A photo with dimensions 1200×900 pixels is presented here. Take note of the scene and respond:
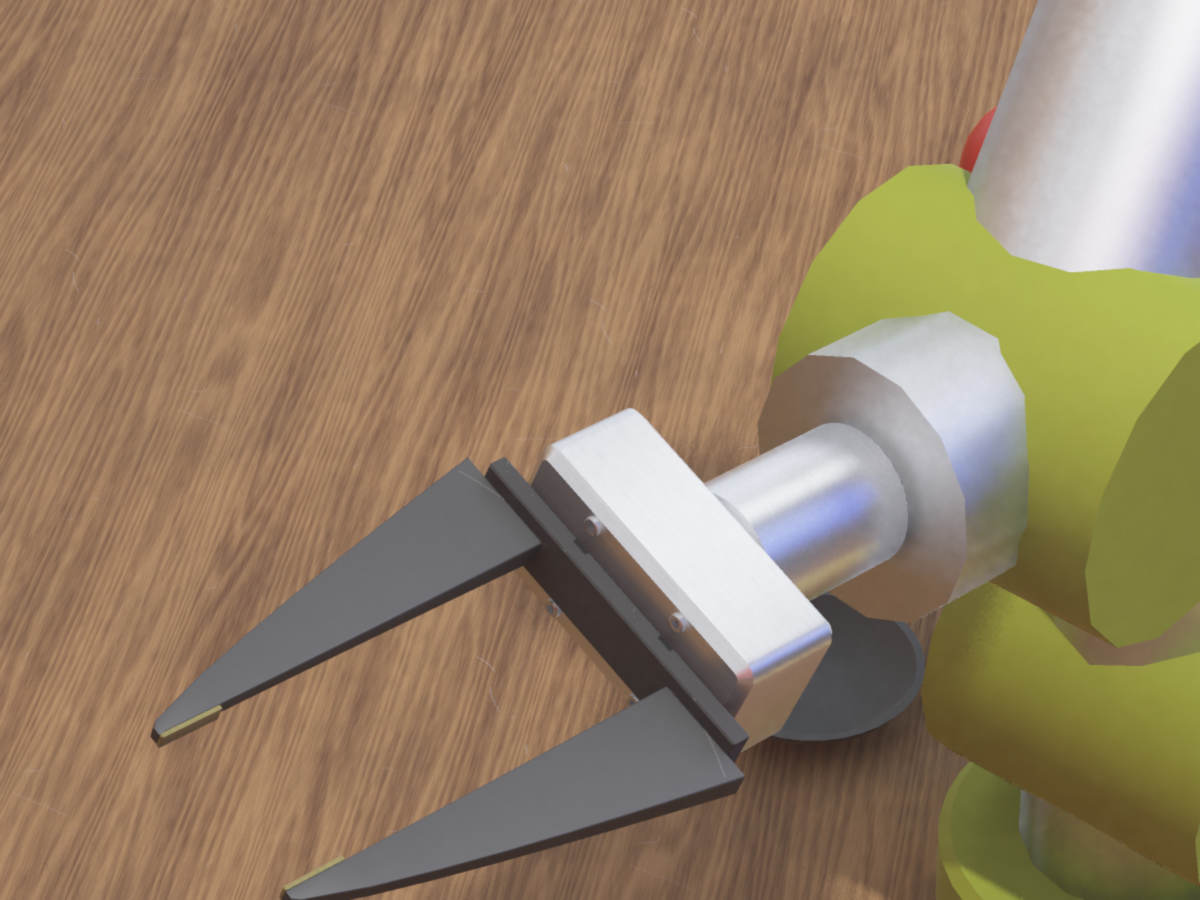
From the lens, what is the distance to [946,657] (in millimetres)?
1326

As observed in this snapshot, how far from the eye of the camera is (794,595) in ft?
3.38

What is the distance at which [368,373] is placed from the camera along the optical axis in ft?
5.39

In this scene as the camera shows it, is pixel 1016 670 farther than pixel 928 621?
No

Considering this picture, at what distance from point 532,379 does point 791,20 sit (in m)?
0.28

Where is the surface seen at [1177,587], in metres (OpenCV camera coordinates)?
(0.159, 0.038, 1.126)

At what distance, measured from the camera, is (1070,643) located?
4.268ft

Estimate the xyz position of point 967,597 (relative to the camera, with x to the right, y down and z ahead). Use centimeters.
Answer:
(11.9, 4.8, 132.2)

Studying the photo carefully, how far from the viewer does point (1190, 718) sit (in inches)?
50.24

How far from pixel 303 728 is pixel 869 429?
1.474 ft

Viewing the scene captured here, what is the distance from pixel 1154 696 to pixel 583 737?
1.084ft

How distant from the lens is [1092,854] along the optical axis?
1.34 meters

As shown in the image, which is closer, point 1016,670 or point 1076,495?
point 1076,495

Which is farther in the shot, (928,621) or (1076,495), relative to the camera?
(928,621)

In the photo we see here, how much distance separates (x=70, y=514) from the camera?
1577 millimetres

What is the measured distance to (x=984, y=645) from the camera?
1317 millimetres

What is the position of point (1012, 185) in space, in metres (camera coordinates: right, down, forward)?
(0.112, -0.072, 1.113)

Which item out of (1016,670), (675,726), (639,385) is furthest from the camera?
(639,385)

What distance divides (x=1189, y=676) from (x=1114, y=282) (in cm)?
22.3

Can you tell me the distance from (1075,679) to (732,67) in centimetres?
57.5

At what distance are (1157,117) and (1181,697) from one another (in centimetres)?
24.5

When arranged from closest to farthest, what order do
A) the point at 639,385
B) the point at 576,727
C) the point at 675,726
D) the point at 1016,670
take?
the point at 675,726 < the point at 1016,670 < the point at 576,727 < the point at 639,385

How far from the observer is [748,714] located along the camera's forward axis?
1027 mm
